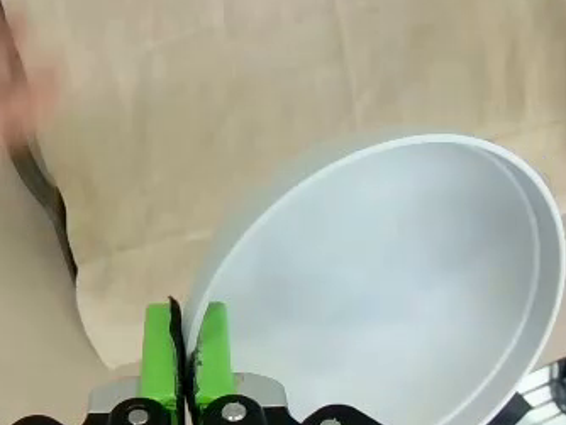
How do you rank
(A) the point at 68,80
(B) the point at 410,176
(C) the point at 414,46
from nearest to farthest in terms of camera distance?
(B) the point at 410,176
(A) the point at 68,80
(C) the point at 414,46

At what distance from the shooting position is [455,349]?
0.633 ft

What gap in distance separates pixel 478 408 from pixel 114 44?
0.288m

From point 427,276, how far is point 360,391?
0.043 meters

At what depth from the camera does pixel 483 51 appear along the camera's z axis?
1.328ft

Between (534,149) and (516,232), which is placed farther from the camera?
(534,149)

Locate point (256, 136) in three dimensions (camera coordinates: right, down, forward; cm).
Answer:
(-1.6, -4.8, 38.8)

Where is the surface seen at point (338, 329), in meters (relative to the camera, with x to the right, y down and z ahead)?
(0.017, 0.036, 0.188)

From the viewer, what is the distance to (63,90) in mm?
357

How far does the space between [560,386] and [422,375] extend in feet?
1.989

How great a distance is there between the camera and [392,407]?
19.3 cm

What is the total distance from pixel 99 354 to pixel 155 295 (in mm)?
68

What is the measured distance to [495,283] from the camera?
185 mm

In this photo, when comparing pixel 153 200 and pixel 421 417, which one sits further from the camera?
pixel 153 200

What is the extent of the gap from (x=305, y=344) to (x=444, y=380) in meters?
0.050

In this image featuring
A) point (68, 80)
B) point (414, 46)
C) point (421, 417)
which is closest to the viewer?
point (421, 417)

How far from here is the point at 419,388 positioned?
0.637 ft

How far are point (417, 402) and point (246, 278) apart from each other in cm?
7.5

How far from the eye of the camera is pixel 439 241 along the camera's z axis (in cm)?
18.0

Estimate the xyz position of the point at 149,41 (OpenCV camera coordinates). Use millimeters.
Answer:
(-81, -104, 359)

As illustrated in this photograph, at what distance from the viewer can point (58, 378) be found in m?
0.414

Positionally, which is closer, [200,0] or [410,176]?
[410,176]

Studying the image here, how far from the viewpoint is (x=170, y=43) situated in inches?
14.26
